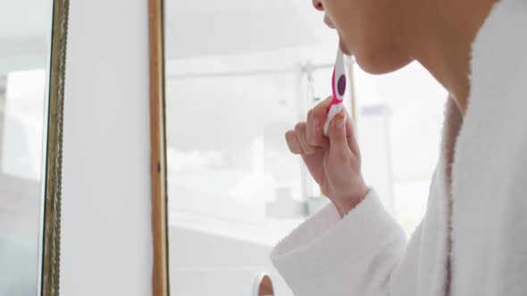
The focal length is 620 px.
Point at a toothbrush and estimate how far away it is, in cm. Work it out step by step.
Pixel: (337, 89)
Edges: (326, 135), (339, 48)
Apparent size = √((339 - 326)² + (135 - 48)²) = 88 px
True size ≈ 11.0 cm
Depth = focal length · true size / apparent size = 620 · 11.0 / 88 = 77.5 cm
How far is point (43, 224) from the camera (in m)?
0.768
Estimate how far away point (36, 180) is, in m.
0.759
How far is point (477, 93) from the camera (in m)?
0.521
